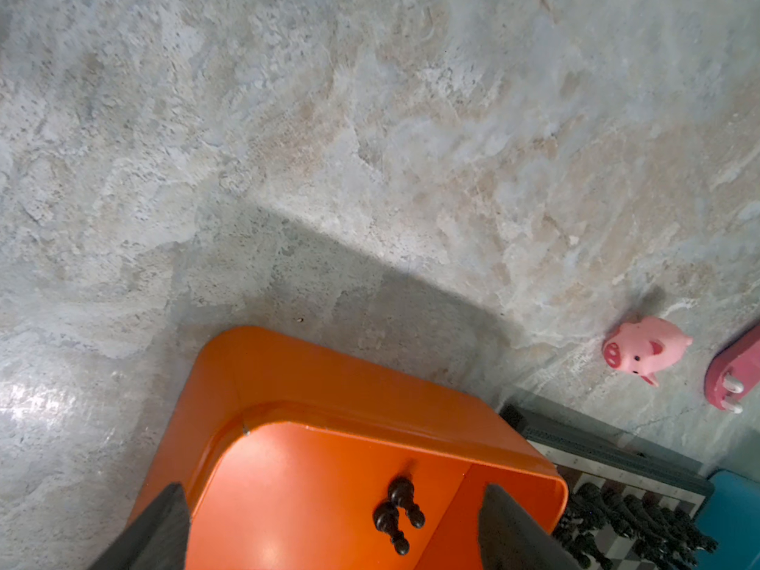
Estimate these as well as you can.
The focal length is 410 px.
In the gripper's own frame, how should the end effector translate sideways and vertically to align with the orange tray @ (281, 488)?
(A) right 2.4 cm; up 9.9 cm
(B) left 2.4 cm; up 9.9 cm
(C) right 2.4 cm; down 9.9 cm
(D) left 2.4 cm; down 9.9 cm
D

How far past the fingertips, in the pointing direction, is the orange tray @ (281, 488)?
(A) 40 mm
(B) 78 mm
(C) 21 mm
B

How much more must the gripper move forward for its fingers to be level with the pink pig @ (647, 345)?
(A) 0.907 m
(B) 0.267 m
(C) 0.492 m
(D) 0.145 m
D

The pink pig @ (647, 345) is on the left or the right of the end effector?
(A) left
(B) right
B

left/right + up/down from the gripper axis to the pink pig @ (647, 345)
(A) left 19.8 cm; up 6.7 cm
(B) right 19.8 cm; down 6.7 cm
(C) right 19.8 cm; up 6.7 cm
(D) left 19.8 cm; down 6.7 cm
B

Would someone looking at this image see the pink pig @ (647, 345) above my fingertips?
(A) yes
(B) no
A

